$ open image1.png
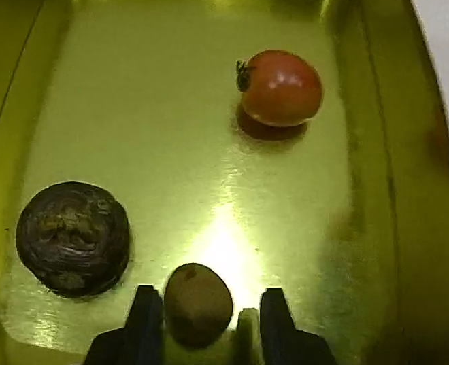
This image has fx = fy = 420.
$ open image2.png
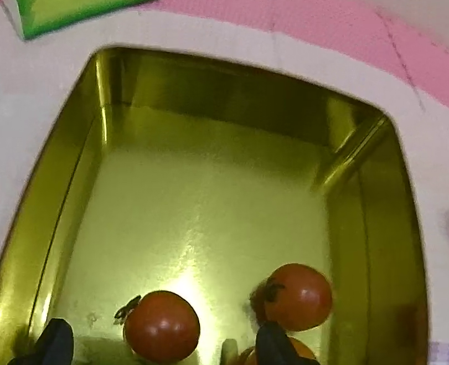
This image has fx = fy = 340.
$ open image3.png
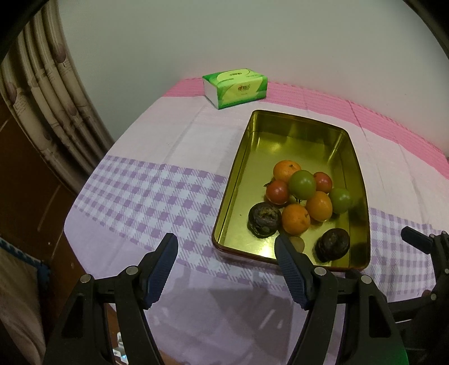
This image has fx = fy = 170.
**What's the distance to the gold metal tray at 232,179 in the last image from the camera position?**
About 20.2 centimetres.

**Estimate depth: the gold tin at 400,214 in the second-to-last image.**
About 16.4 centimetres.

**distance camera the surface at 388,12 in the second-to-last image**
About 38.0 centimetres.

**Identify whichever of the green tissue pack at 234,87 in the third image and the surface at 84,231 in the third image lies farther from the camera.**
The green tissue pack at 234,87 in the third image.

